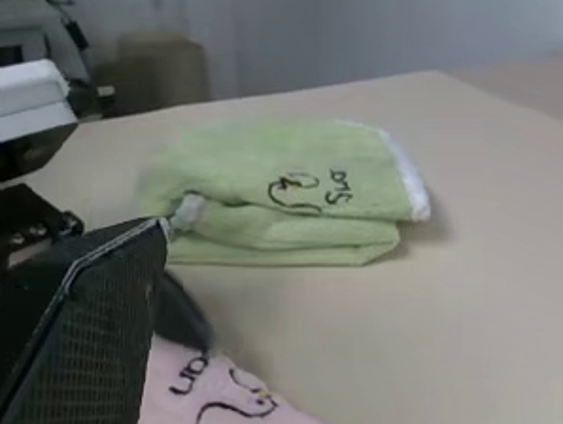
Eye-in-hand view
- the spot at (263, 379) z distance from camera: 34 centimetres
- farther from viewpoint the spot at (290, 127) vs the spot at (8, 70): the spot at (290, 127)
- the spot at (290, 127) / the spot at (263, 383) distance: 23 centimetres
